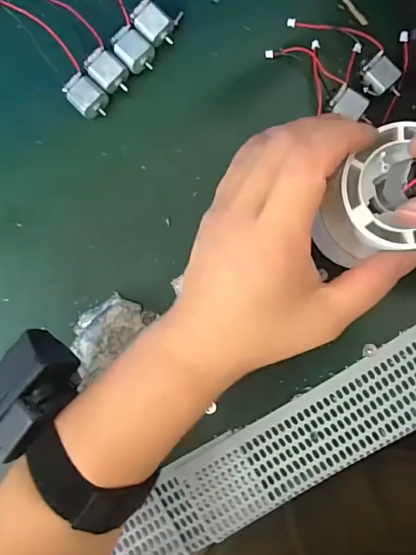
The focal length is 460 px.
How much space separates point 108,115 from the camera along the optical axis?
11.56 inches

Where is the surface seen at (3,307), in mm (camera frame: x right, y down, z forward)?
(-131, 19, 308)

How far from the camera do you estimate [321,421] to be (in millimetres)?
274

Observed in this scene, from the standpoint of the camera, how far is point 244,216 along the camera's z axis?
0.614ft

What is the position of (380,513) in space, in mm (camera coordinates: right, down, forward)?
(115, 156, 298)

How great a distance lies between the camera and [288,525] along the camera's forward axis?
316 millimetres

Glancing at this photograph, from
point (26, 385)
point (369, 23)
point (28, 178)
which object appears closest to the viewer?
point (26, 385)

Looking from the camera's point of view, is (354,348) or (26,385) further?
(354,348)

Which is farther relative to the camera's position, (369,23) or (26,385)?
(369,23)

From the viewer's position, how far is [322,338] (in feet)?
0.669

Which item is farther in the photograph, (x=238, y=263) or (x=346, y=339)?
(x=346, y=339)

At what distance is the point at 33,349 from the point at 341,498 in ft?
0.740

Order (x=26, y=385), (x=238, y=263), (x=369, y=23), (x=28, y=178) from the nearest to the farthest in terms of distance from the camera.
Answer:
(x=238, y=263), (x=26, y=385), (x=369, y=23), (x=28, y=178)

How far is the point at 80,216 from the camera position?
0.302 m

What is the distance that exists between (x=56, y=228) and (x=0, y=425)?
12.4cm

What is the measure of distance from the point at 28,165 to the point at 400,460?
1.075 ft

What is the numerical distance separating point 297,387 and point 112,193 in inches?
6.66

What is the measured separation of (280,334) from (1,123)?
0.236m

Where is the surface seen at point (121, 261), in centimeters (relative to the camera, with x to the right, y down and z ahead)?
(-5.4, -1.1, 29.7)

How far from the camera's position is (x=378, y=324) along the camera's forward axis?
10.69 inches

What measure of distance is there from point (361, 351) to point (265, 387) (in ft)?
0.205

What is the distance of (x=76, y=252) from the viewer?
0.303m

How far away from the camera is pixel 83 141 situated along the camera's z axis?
301 mm
